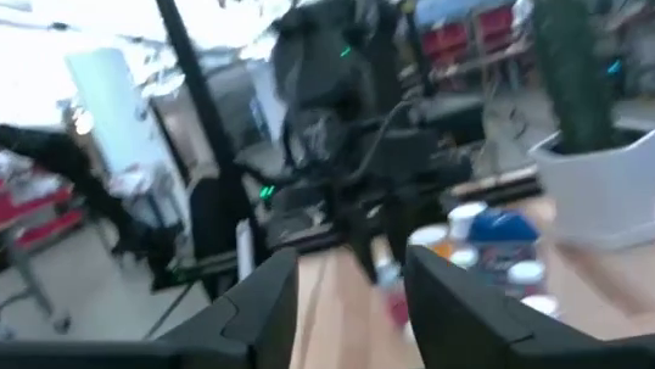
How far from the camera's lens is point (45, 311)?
9.334 ft

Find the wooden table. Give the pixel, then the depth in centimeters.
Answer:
[329, 329], 53.2 centimeters

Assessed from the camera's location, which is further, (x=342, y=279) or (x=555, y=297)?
(x=342, y=279)

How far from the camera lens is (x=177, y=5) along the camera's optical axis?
0.696m

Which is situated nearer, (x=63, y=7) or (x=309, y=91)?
(x=309, y=91)

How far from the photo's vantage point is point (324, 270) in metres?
0.702

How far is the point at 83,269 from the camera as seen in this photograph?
12.098 ft

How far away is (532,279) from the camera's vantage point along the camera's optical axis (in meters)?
0.366

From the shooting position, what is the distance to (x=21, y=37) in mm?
3743

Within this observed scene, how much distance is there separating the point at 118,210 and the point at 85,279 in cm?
318.9

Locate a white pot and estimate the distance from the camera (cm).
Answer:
(597, 182), 50.9 cm

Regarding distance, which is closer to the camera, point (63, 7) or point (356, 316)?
point (356, 316)

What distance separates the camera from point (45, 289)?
11.186 feet

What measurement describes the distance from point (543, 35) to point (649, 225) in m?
0.286

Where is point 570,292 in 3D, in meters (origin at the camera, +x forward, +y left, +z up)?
(0.458, -0.280, -0.125)

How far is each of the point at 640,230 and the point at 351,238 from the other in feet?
1.388

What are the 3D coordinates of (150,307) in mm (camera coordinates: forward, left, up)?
(2527, 1168, -810)

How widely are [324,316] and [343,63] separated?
37.5 cm

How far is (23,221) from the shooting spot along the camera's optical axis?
3.526 metres
